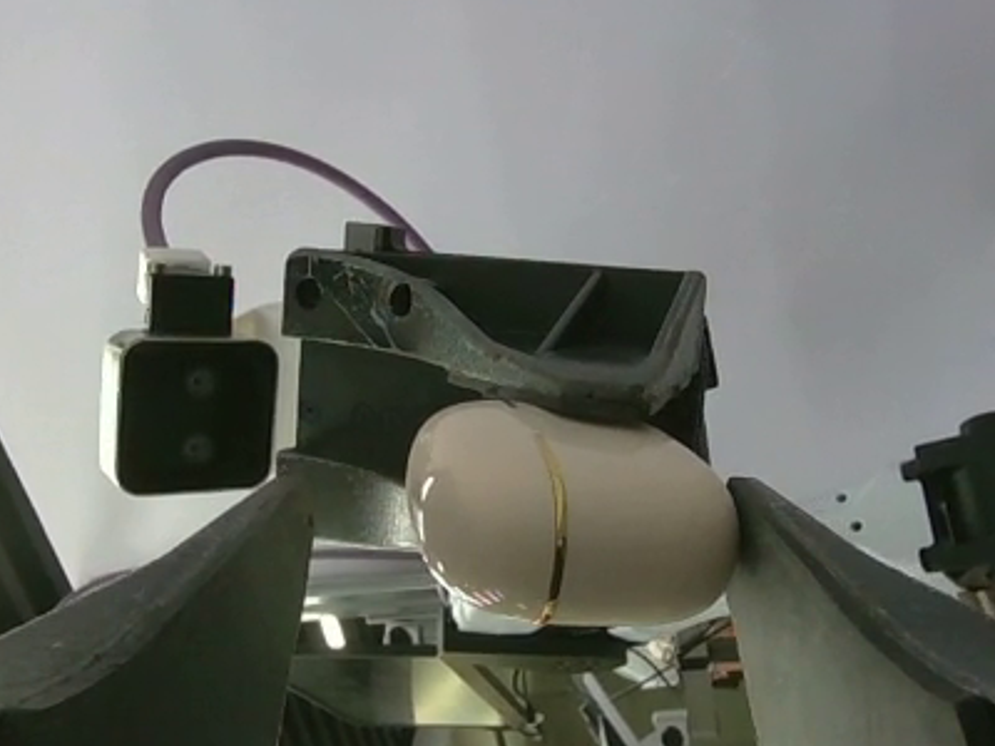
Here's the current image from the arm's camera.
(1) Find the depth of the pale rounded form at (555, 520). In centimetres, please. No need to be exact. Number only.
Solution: 12
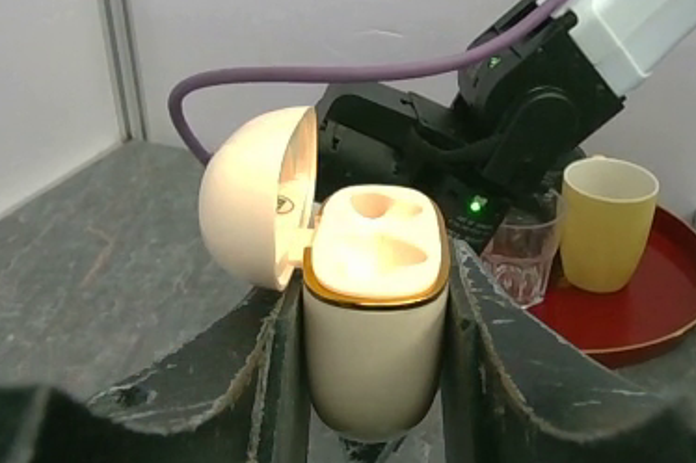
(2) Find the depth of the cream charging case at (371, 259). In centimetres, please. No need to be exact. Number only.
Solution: 11
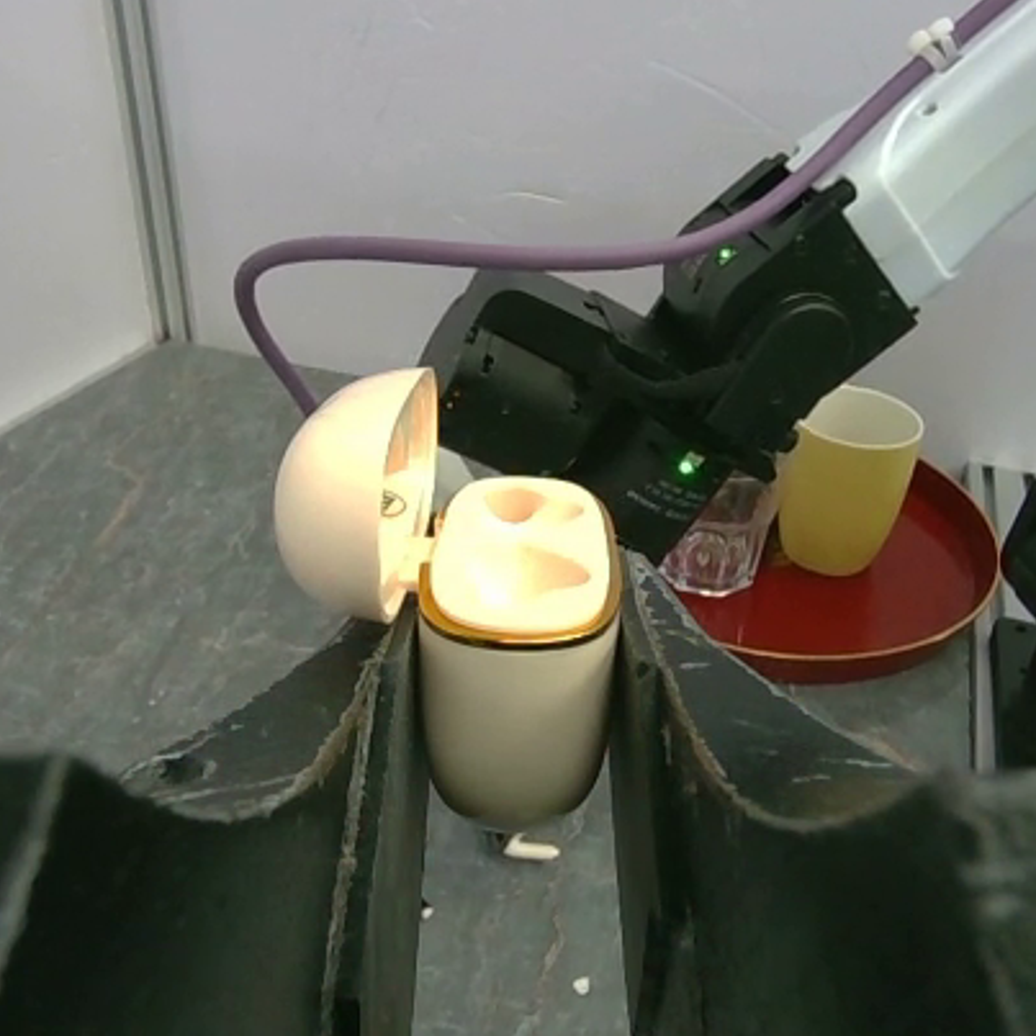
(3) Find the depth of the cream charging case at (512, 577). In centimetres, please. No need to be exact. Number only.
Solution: 11
